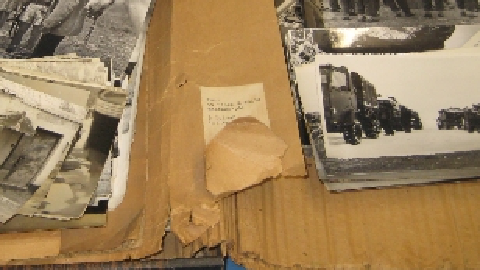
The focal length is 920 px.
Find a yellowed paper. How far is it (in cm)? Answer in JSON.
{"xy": [232, 106], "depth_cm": 86.8}
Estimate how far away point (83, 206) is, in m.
0.811
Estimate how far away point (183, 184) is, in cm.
82.7
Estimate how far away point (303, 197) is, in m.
0.865
